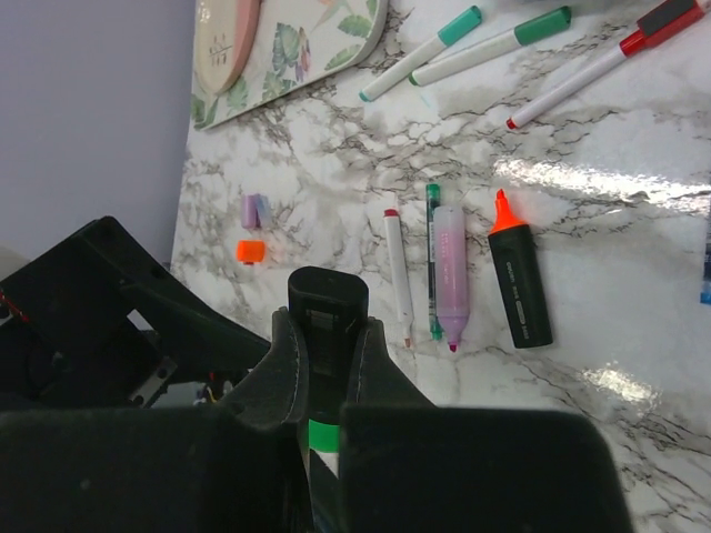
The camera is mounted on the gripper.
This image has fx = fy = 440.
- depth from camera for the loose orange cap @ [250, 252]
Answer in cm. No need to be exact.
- Roughly 53 centimetres
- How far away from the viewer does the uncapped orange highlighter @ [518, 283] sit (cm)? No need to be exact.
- Roughly 26 centimetres
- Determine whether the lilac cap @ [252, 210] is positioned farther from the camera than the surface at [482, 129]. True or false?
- True
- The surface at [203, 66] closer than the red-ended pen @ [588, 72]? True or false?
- False
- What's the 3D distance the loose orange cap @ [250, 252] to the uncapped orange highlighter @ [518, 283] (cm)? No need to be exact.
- Roughly 35 centimetres
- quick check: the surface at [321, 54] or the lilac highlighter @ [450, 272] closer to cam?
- The lilac highlighter @ [450, 272]
